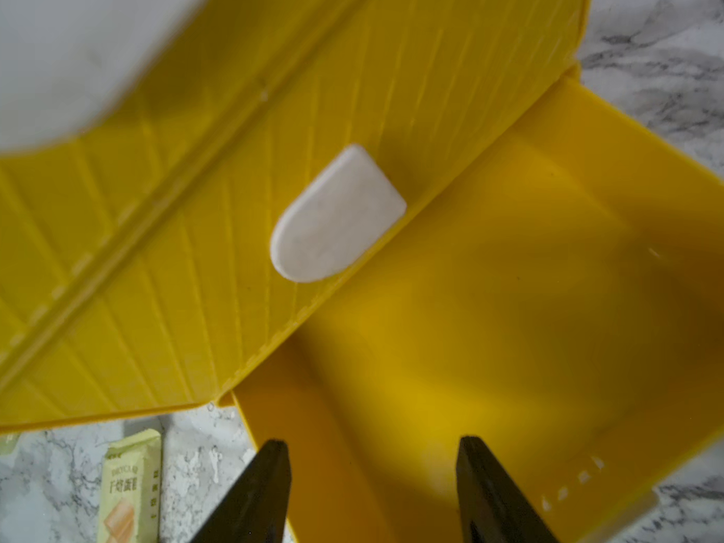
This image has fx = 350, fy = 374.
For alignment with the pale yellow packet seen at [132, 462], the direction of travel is left.
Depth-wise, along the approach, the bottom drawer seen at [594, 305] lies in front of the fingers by 7.5 cm.
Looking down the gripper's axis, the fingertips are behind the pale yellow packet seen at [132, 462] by 9.9 cm.
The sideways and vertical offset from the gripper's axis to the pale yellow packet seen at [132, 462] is 17.0 cm left and 14.1 cm down.
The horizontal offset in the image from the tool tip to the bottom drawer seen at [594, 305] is 10.2 cm right.
